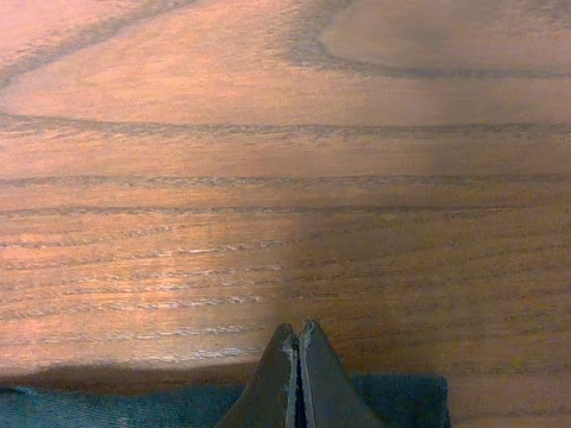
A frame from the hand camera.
> Which object lies further away from the lens, the point at (296, 50) or the point at (126, 366)?
point at (296, 50)
> Distance from camera to the point at (382, 213): does it exceed 200 mm?
no
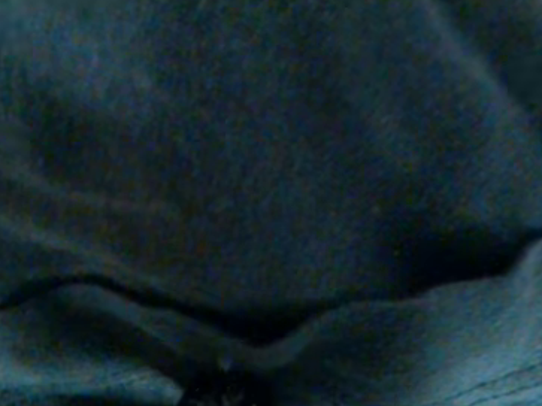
> Distance from camera to the point at (345, 278): does it exceed 50 mm?
yes
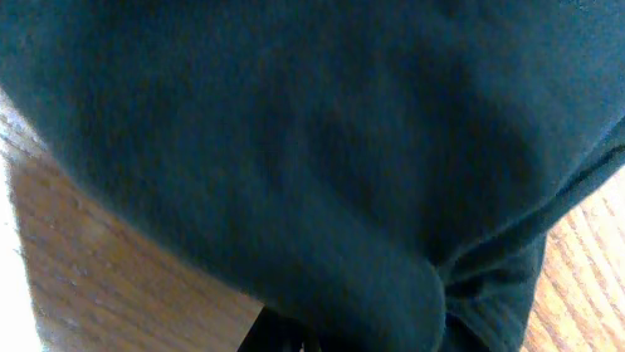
> Distance from camera to the point at (562, 342): does it exceed 100 mm?
yes
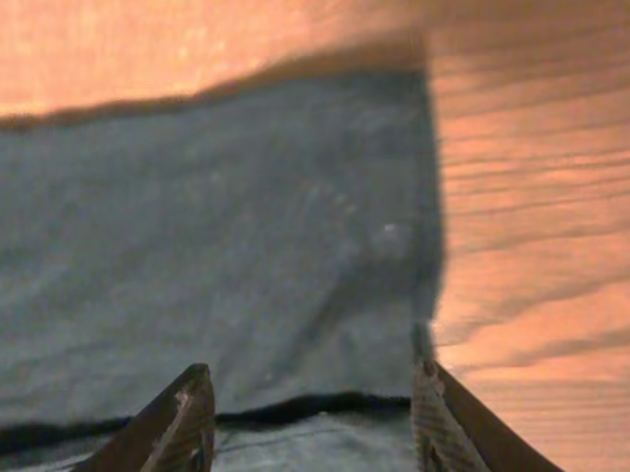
> Distance from camera to the point at (192, 252): does it exceed 100 mm?
yes
